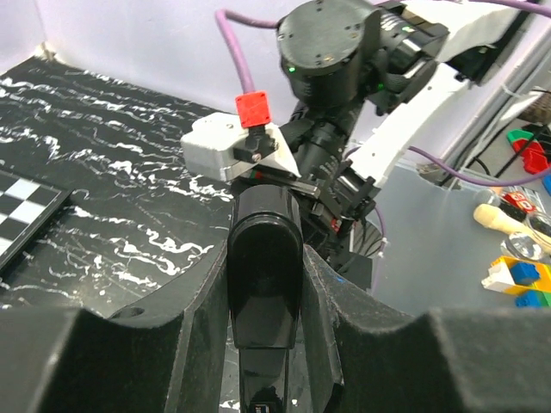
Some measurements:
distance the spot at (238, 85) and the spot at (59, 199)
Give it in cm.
Approximately 45.6 cm

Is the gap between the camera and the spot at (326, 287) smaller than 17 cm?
Yes

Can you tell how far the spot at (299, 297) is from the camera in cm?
Approximately 13.1 cm

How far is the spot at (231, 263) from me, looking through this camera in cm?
Approximately 12.3 cm

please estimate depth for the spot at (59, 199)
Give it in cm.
Approximately 54.1 cm

